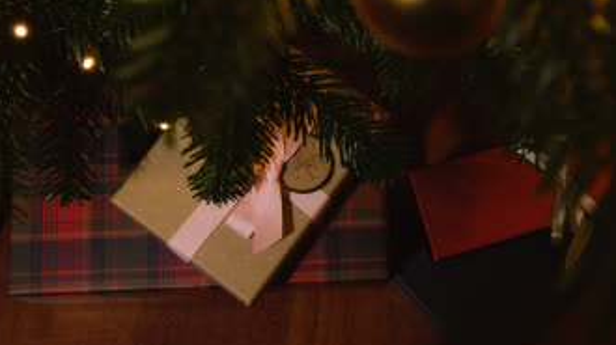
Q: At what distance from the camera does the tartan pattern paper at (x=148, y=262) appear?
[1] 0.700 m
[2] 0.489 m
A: 1
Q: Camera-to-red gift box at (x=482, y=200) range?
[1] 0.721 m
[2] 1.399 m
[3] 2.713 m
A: 1
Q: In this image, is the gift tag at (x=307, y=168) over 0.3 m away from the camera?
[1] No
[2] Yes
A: 2
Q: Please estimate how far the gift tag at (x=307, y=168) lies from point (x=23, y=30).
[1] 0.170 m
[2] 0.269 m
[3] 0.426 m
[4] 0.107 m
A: 2
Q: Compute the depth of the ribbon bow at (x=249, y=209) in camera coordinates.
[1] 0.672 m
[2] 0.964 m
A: 1
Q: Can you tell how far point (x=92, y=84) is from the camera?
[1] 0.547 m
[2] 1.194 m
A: 1
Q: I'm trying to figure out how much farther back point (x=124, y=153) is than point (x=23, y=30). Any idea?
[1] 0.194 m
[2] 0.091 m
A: 1
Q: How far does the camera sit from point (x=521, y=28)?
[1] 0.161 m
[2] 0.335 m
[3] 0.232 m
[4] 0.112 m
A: 2
